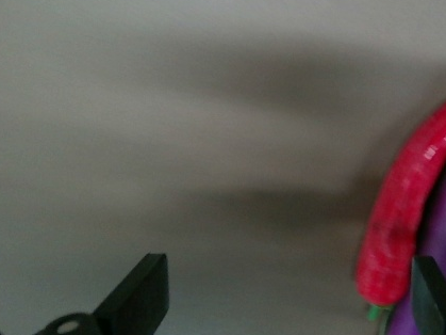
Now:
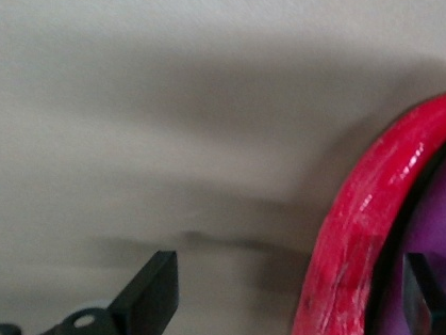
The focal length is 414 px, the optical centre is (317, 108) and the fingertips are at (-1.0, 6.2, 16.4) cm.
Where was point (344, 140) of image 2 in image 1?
[396, 122]
